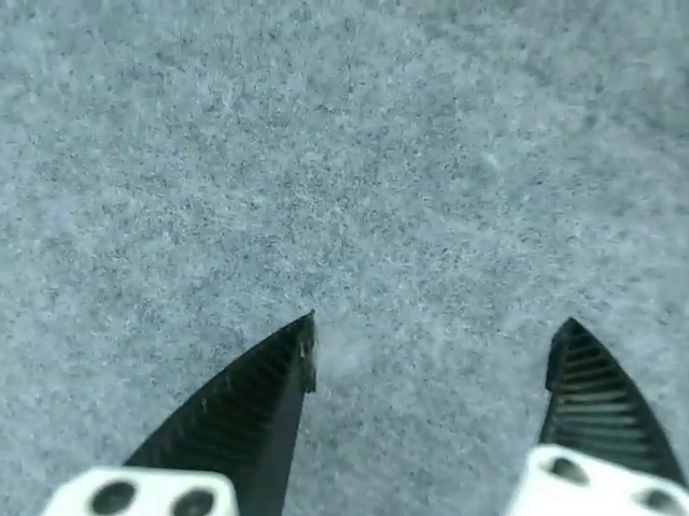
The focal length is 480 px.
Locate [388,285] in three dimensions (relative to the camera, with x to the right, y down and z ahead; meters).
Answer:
(0.015, 0.009, 0.160)

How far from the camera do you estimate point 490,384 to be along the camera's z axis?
0.157 meters

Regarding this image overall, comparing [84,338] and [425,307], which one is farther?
[84,338]

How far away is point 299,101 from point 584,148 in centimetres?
8.9

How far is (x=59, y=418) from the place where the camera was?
0.185 metres

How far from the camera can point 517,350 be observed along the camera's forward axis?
0.154 m

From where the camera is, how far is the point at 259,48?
16.0cm

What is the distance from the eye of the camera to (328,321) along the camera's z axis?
16.4 centimetres

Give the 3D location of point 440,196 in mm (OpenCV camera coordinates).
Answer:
(31, -19, 154)

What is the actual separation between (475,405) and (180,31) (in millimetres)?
158

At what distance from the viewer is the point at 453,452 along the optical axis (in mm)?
161

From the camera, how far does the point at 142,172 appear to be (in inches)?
6.74

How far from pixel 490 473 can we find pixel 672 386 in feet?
0.202

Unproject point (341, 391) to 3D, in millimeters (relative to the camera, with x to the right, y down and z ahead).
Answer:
(-1, 46, 165)

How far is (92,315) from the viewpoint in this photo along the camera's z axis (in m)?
0.179

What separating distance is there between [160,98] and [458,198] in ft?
0.348

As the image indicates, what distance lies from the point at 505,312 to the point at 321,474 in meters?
0.084

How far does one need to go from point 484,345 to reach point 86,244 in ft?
0.472

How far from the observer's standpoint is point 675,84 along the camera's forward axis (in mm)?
140

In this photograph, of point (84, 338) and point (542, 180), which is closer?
point (542, 180)

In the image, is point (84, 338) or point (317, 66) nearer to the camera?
point (317, 66)
